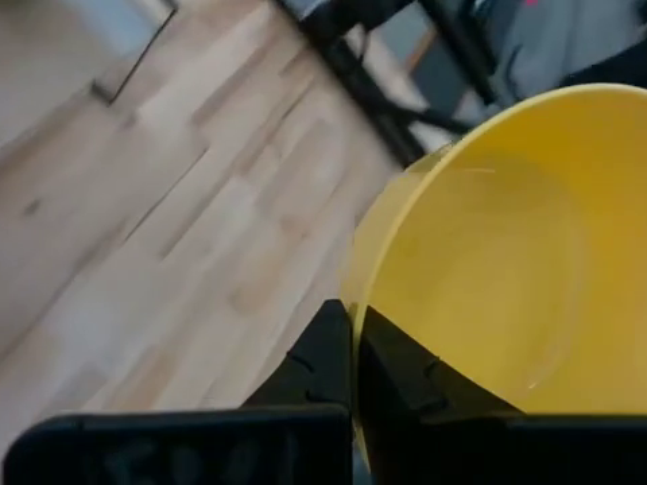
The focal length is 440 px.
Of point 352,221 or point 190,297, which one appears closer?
point 190,297

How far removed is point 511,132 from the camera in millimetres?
130

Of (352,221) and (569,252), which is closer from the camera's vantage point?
(569,252)

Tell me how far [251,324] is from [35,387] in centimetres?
25.6

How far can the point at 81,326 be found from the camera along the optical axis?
1.448 ft

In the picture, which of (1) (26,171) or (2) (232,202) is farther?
(2) (232,202)

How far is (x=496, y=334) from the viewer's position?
15.8 centimetres

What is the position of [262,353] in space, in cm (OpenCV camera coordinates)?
(-8.3, 15.0, 58.8)

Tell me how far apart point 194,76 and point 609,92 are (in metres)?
0.606

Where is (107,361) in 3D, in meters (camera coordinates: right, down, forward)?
(-0.227, 0.125, 0.450)

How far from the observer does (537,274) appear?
16.1cm

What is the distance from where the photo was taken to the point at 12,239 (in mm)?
417

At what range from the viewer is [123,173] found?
1.682ft

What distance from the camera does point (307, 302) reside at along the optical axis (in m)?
0.668

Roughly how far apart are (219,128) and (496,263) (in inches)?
21.59

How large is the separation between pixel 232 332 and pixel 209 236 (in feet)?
0.423

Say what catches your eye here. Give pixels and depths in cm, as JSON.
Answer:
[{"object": "yellow mini bowl", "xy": [527, 256], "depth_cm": 15.9}]

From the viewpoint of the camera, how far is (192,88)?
0.616 meters
